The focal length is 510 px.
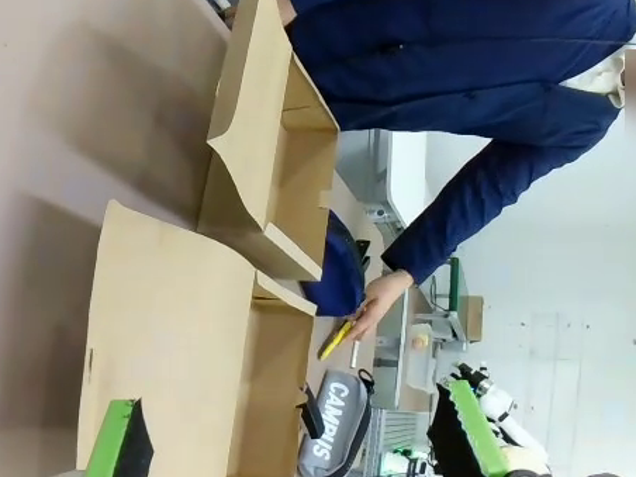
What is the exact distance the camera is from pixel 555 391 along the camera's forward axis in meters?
3.19

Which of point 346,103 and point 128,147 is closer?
point 128,147

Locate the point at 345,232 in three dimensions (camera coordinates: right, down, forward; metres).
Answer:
(0.045, -0.009, 0.830)

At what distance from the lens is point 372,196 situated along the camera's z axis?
1.61 meters

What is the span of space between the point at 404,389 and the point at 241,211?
5.844 ft

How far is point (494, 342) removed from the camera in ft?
11.38

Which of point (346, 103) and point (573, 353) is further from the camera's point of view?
point (573, 353)

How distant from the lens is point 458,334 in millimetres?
2590

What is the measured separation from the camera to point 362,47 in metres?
0.77

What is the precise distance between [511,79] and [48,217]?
68.5 centimetres

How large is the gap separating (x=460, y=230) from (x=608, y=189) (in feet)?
8.98

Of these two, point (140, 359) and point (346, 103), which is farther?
point (346, 103)

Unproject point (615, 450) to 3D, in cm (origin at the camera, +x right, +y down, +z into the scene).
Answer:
(208.1, 139.3, 287.5)

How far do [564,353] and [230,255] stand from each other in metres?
3.44

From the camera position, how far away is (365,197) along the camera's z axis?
1.65 m

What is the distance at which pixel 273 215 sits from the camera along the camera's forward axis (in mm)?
738

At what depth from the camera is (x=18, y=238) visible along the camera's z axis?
337 millimetres
